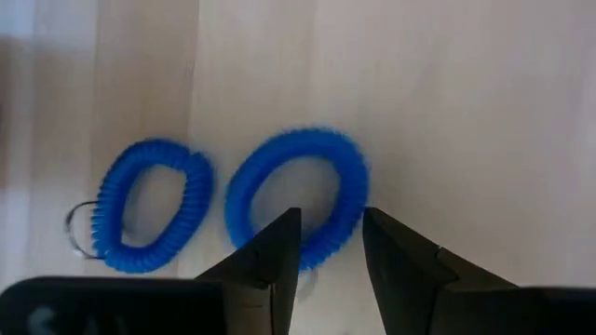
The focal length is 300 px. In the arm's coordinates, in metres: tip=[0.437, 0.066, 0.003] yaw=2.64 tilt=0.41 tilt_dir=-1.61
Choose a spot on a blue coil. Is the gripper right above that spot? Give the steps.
Blue coil: at (133, 260)
Going straight down, the gripper lands at: (328, 223)
Offset right in the picture ≈ -0.078 m
Offset up in the picture ≈ -0.016 m
Picture right, in the arm's axes = (cos(yaw), sin(yaw)) = (cos(2.64), sin(2.64)) = (-0.877, 0.481)
Picture up, in the arm's axes = (-sin(yaw), cos(yaw)) = (-0.481, -0.877)
Move = offset right × picture right + offset up × picture up = -0.078 × (-0.877, 0.481) + (-0.016) × (-0.481, -0.877) = (0.076, -0.023) m
Goal = tip + move = (0.437, 0.066) + (0.076, -0.023) = (0.513, 0.043) m
Length of the move = √(0.076² + (-0.023)²) = 0.079 m
Lined up (within 0.02 m)? 0.079 ≥ 0.02, so no
